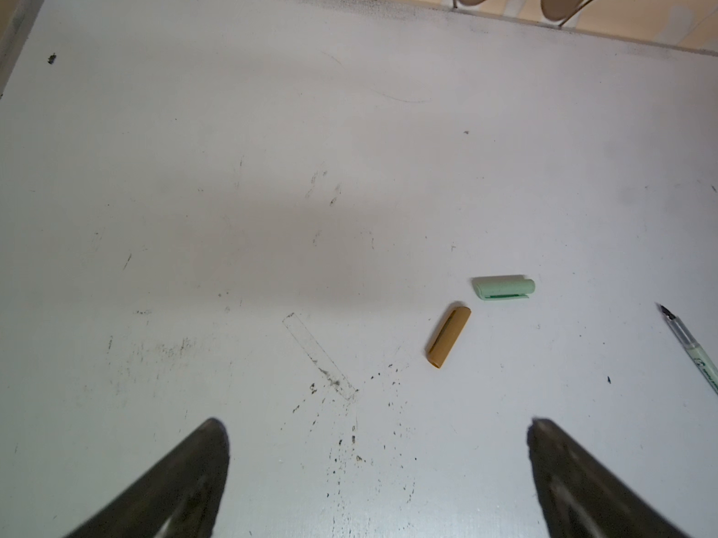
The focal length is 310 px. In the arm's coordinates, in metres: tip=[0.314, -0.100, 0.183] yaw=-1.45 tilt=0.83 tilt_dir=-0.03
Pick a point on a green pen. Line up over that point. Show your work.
Green pen: at (691, 346)
Where the gripper would land: (344, 405)
Error right in the image ≈ 0.341 m
Error up in the image ≈ 0.044 m
Image right, in the arm's axes = (cos(yaw), sin(yaw)) = (cos(-1.45), sin(-1.45)) = (0.121, -0.993)
Image up, in the arm's axes = (-sin(yaw), cos(yaw)) = (0.993, 0.121)
Move = error right · image right + error up · image up = 0.341 · (0.121, -0.993) + 0.044 · (0.993, 0.121) = (0.085, -0.333) m
Goal = tip + move = (0.314, -0.100) + (0.085, -0.333) = (0.399, -0.433) m
Length of the move = √(0.085² + (-0.333)²) = 0.344 m
Lined up before moving (within 0.02 m)? 0.344 ≥ 0.02, so no
